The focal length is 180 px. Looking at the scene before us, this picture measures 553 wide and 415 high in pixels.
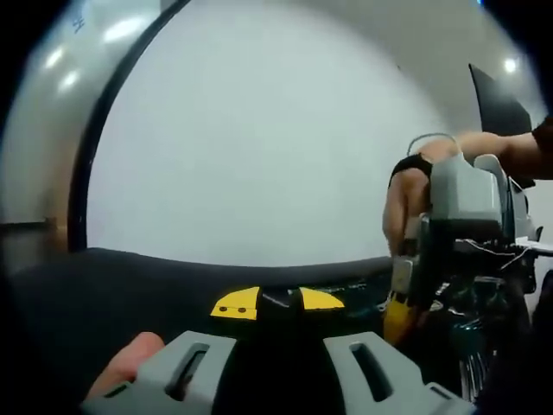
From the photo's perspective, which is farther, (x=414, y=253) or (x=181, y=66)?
(x=181, y=66)

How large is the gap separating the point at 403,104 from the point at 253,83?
3.462 feet

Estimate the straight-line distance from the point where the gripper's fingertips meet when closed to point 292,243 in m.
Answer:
0.46

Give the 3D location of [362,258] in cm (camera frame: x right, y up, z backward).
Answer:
(35.2, -21.6, -70.7)

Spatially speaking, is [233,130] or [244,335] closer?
[244,335]

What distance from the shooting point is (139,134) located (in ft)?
1.30

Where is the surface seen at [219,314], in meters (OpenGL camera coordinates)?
(-0.028, -0.049, -0.071)

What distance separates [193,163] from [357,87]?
828 mm

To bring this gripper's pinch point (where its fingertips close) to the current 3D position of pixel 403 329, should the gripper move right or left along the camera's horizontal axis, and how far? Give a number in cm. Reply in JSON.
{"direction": "right", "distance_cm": 11.8}

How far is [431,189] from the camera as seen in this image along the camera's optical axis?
0.373 ft

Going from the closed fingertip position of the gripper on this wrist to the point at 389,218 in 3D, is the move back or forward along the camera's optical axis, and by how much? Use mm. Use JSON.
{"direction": "forward", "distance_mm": 36}

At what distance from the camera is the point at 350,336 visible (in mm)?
53

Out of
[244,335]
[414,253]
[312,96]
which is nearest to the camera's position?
[244,335]

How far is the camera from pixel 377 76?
0.80 meters

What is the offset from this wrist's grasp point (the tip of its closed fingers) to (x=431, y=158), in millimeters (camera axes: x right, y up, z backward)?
(157, 100, -10)

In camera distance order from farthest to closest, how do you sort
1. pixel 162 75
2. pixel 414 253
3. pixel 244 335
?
pixel 162 75
pixel 414 253
pixel 244 335

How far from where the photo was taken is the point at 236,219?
0.52 metres

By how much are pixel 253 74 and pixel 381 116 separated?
2.227 ft

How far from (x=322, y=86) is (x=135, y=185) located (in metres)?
0.78

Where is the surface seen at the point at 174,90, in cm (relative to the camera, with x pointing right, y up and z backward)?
(-34.4, 37.9, -42.9)

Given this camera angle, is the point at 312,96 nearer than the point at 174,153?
No

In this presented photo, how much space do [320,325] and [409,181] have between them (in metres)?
0.16

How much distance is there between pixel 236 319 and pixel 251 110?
590 millimetres

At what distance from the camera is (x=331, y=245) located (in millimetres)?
641

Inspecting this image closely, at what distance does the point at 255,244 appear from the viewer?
1.761 ft

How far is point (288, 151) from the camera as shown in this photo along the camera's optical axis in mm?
575

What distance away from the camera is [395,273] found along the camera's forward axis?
0.416 feet
